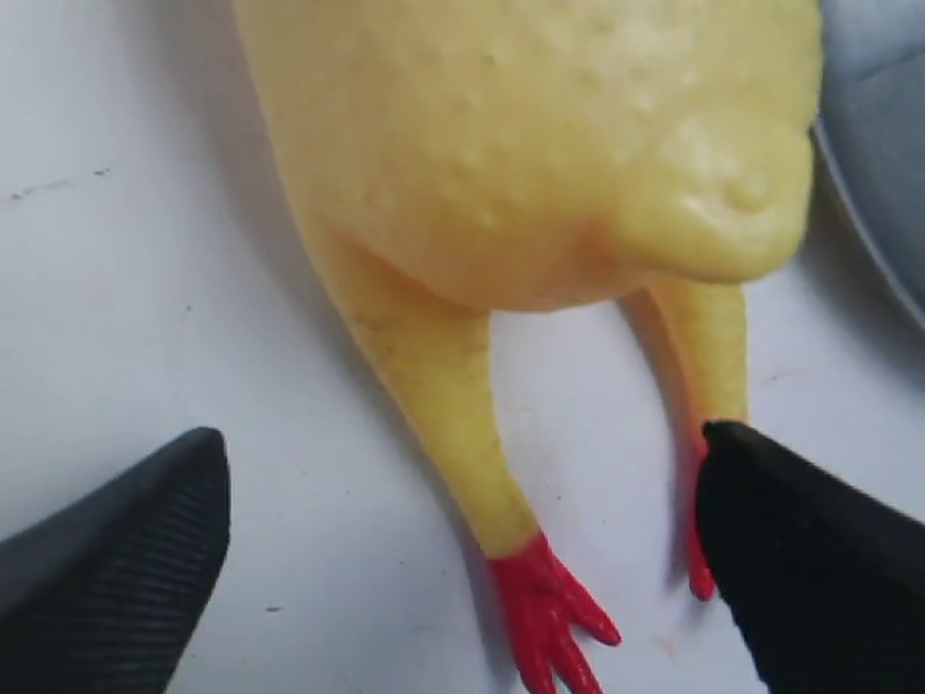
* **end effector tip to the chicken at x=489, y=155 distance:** 6 centimetres.
